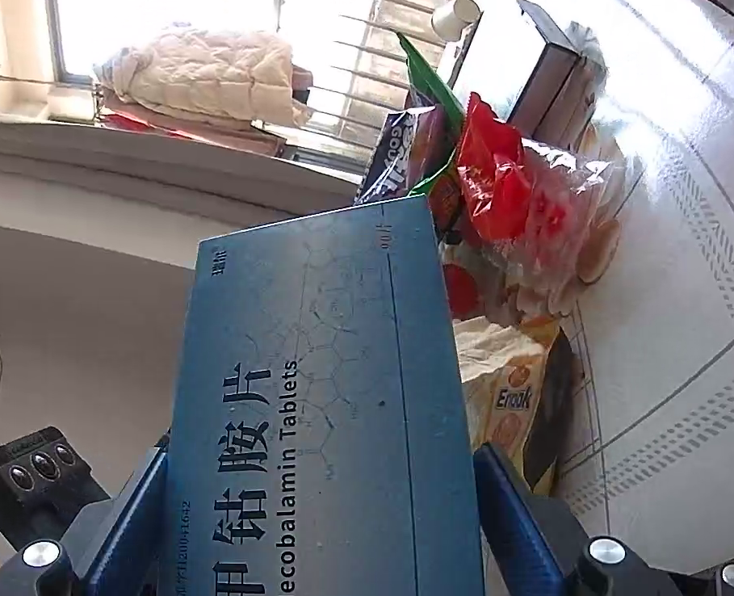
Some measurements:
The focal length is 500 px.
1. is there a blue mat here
No.
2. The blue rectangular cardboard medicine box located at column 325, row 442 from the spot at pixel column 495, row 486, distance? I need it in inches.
Approximately 1.5 inches.
